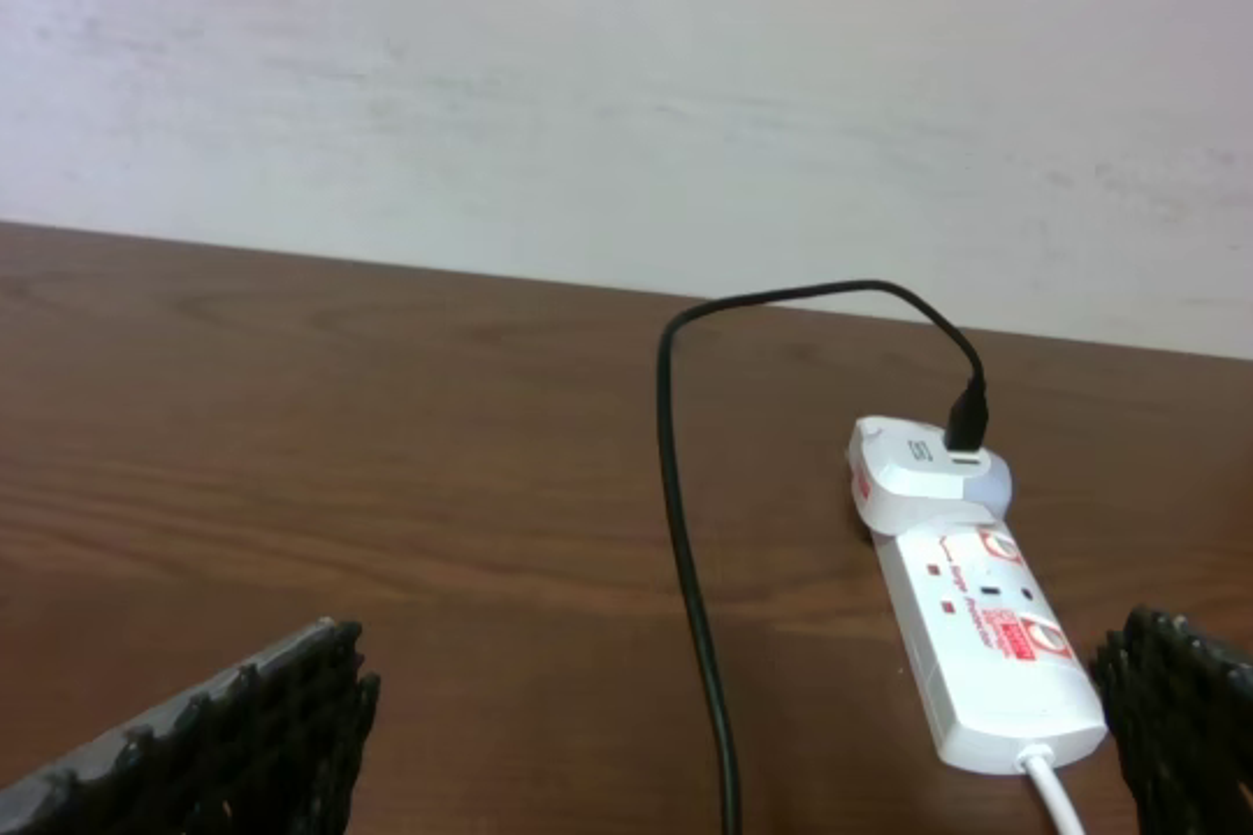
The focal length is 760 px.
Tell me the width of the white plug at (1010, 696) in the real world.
2.4 inches
